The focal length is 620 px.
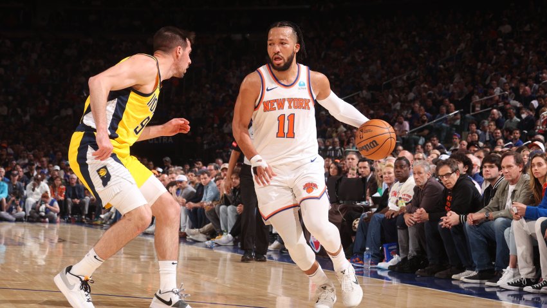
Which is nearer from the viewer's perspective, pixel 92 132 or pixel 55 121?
pixel 92 132

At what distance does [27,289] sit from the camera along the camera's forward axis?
4836 millimetres

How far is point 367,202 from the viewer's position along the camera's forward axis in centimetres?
863

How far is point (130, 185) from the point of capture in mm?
4027

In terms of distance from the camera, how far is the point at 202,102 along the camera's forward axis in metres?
23.0

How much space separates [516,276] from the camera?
234 inches

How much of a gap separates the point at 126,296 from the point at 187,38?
1996 mm

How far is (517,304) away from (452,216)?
5.45ft

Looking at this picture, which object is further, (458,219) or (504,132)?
(504,132)

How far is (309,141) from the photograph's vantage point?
15.1ft

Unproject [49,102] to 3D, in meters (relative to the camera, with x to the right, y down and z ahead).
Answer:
(-8.56, -1.98, 23.66)

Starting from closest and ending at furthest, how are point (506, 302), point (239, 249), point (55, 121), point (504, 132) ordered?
point (506, 302)
point (239, 249)
point (504, 132)
point (55, 121)

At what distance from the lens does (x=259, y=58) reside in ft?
81.1

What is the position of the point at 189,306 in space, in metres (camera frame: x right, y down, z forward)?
(-0.55, 1.00, 4.07)

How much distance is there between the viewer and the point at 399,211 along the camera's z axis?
24.2 feet

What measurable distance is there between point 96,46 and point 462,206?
2229 cm

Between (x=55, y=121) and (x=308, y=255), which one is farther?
(x=55, y=121)

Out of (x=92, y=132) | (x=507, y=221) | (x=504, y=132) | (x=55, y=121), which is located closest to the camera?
(x=92, y=132)

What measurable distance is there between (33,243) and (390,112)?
1083 cm

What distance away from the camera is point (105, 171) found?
404 centimetres

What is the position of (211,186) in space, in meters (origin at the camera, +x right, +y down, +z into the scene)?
(-1.14, 0.60, 11.38)

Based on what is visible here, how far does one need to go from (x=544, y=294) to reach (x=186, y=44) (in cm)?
383

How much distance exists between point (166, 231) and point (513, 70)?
1300cm
